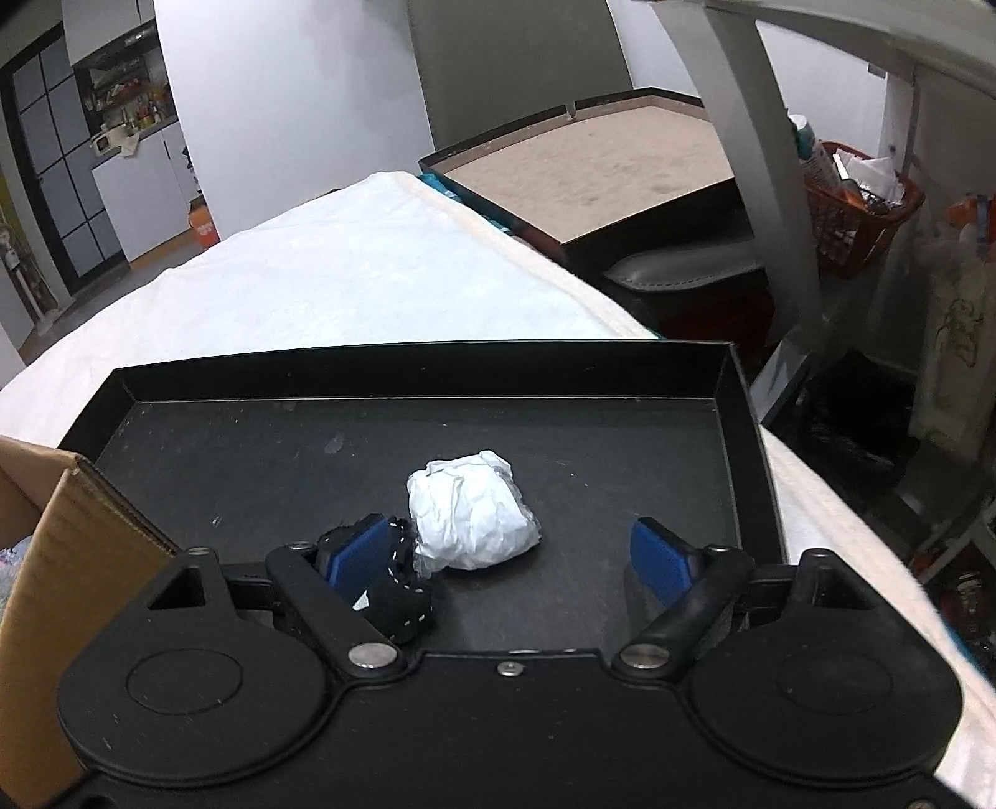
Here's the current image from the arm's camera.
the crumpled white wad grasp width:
3.8 centimeters
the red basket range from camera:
26.9 centimeters
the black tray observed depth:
17.2 centimeters
